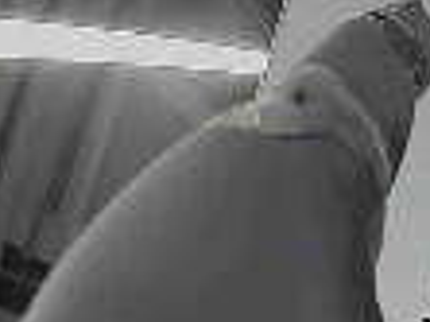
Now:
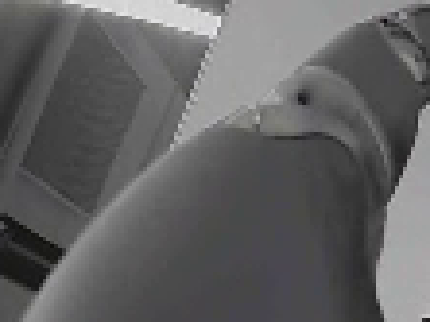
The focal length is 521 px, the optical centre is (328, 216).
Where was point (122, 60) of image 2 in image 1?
[172, 109]
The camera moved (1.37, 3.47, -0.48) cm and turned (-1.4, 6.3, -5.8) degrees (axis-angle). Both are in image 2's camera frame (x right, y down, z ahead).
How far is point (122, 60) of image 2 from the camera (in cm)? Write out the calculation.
Match in image 1: (172, 109)
Lens distortion: too large to triangulate
Depth ~ 282.2 cm
